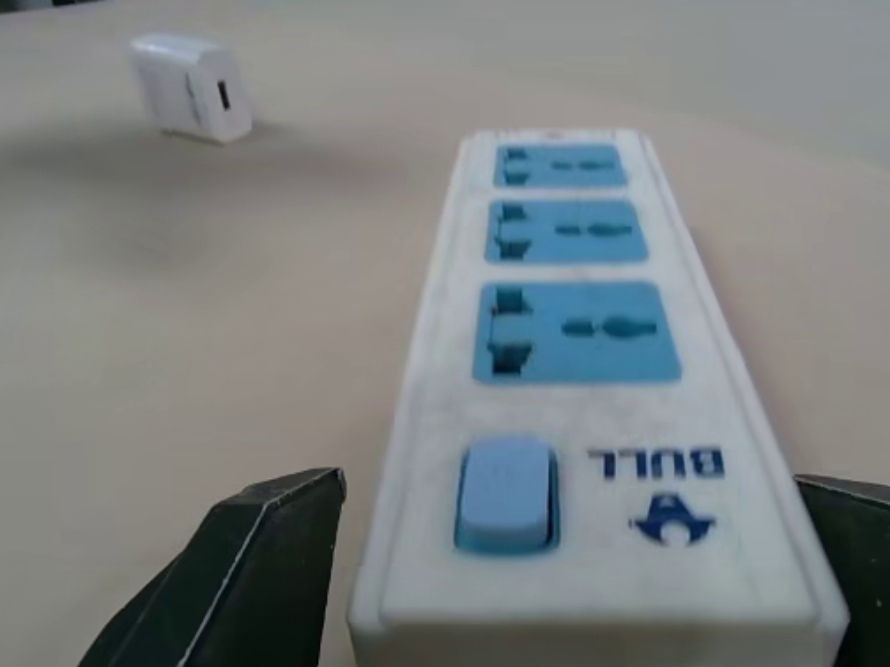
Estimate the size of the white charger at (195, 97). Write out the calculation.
Actual size ≈ 4.4 cm
Edge pixels: (174, 35), (211, 141)
Size in the image = sqrt((211 - 174)^2 + (141 - 35)^2) = 112 px
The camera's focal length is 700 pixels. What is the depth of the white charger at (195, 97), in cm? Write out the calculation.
Depth = focal length * actual size / size in the image = 700 * 4.4 / 112 = 27.5 cm
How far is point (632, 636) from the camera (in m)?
0.075
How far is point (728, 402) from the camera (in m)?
0.105
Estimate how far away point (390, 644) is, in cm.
7.6
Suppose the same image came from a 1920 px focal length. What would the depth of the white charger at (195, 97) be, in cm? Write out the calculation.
Depth = focal length * actual size / size in the image = 1920 * 4.4 / 112 = 75.4 cm
